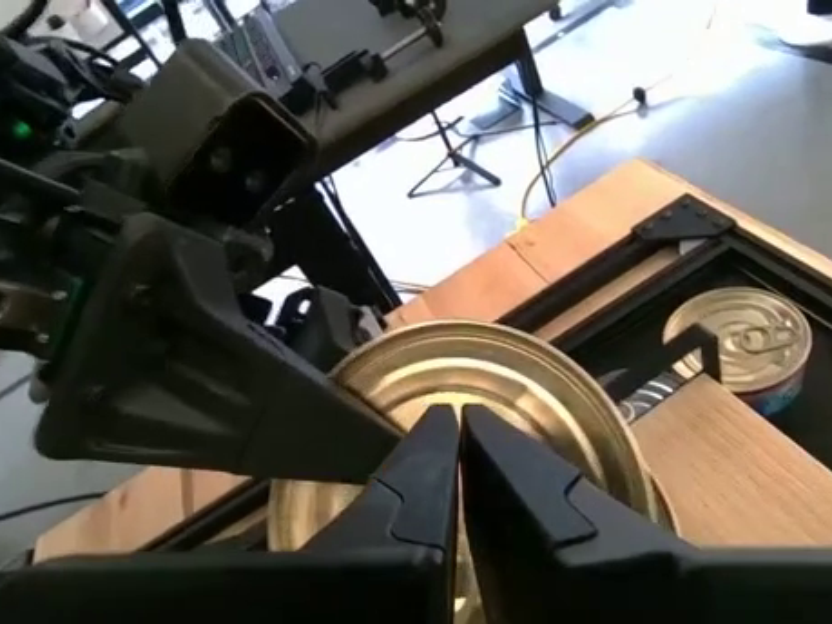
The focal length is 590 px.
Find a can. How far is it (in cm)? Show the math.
Position in the image: (756, 323)
Opposite edges: (695, 298), (802, 378)
Size in pixels = √((802 - 695)² + (378 - 298)²) = 134 px
Real size ≈ 8.6 cm
Distance = focal length × real size / size in pixels = 590 × 8.6 / 134 = 37.9 cm
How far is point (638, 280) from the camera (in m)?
0.51
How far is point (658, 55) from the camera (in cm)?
231.8
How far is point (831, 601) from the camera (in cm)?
3.4
